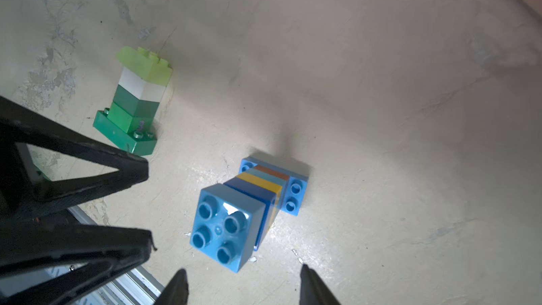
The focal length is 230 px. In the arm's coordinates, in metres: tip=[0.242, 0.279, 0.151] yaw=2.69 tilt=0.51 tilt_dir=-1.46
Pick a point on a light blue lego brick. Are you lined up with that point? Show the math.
Light blue lego brick: pixel (231, 214)
Going straight down, the gripper lands at: (283, 212)
Offset right in the picture ~ -0.013 m
Offset up in the picture ~ 0.024 m
Picture right, in the arm's axes = (cos(yaw), sin(yaw)) = (cos(2.69), sin(2.69)) = (-0.900, 0.436)
Picture up, in the arm's axes = (-sin(yaw), cos(yaw)) = (-0.436, -0.900)
Move = offset right * picture right + offset up * picture up = -0.013 * (-0.900, 0.436) + 0.024 * (-0.436, -0.900) = (0.001, -0.027) m
Goal = tip + move = (0.242, 0.279) + (0.001, -0.027) = (0.243, 0.252) m
Length of the move = sqrt(0.001**2 + (-0.027)**2) = 0.027 m
Lined up (within 0.02 m)? 0.027 >= 0.02, so no
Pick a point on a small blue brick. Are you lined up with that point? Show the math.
Small blue brick: pixel (296, 188)
Going straight down, the gripper lands at: (283, 212)
Offset right in the picture ~ 0.012 m
Offset up in the picture ~ 0.021 m
Picture right, in the arm's axes = (cos(yaw), sin(yaw)) = (cos(2.69), sin(2.69)) = (-0.900, 0.436)
Picture up, in the arm's axes = (-sin(yaw), cos(yaw)) = (-0.436, -0.900)
Move = offset right * picture right + offset up * picture up = 0.012 * (-0.900, 0.436) + 0.021 * (-0.436, -0.900) = (-0.020, -0.014) m
Goal = tip + move = (0.242, 0.279) + (-0.020, -0.014) = (0.222, 0.265) m
Length of the move = sqrt((-0.020)**2 + (-0.014)**2) = 0.024 m
Lined up (within 0.02 m)? 0.024 >= 0.02, so no
